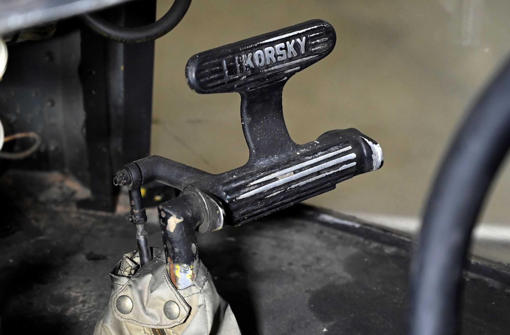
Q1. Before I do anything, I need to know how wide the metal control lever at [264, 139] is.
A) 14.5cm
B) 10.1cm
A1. A

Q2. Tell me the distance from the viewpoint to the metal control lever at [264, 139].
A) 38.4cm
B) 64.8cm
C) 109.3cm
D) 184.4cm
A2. B

